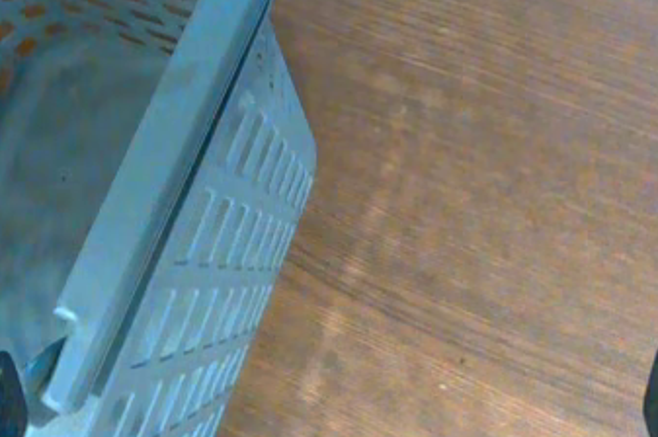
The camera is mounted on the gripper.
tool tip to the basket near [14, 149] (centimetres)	41.5
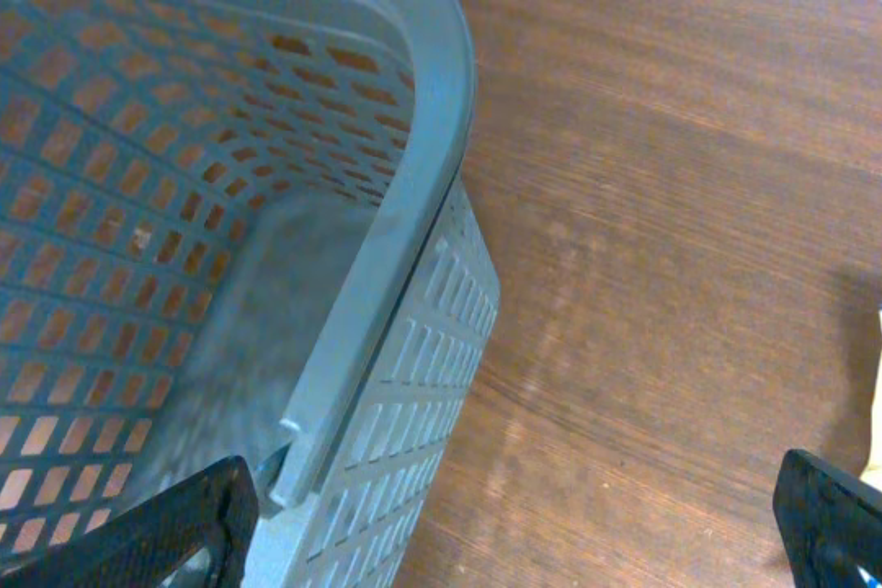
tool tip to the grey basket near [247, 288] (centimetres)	41.4
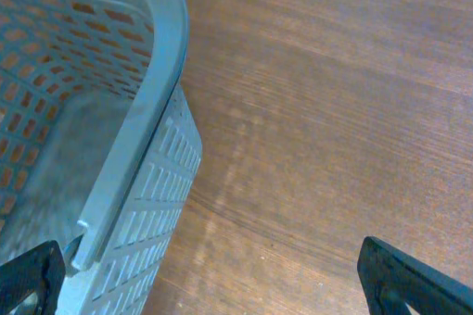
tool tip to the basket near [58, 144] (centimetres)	41.4
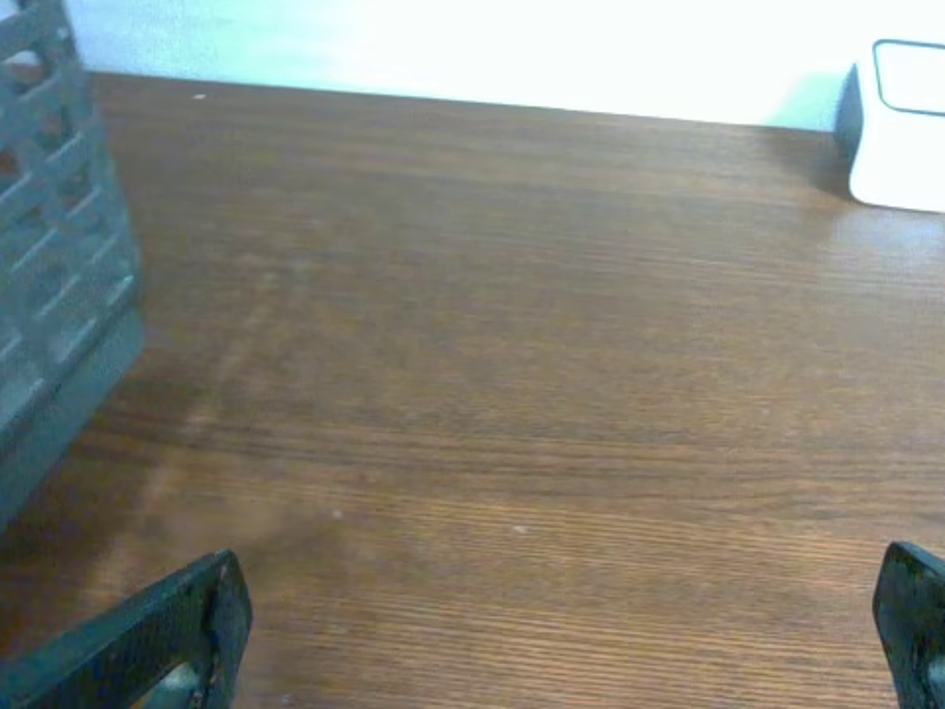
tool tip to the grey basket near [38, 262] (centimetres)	25.7
